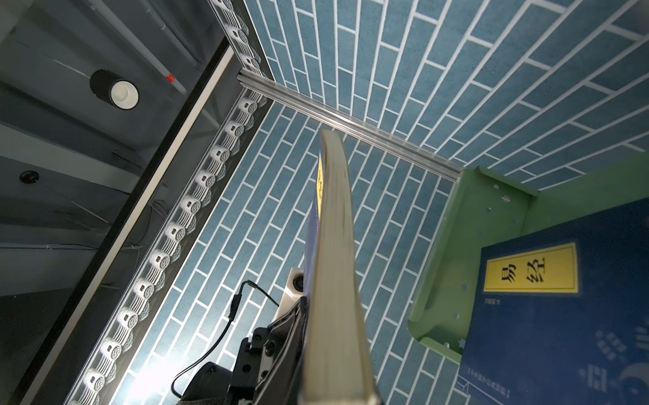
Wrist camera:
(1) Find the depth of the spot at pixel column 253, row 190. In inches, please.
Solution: 25.2
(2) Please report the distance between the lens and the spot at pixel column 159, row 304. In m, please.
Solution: 0.599
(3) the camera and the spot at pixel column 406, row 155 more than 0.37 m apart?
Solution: Yep
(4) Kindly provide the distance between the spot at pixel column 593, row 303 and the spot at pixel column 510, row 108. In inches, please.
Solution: 14.7
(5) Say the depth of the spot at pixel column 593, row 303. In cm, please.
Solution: 12.6
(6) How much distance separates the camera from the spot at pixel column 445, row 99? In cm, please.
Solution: 43.4
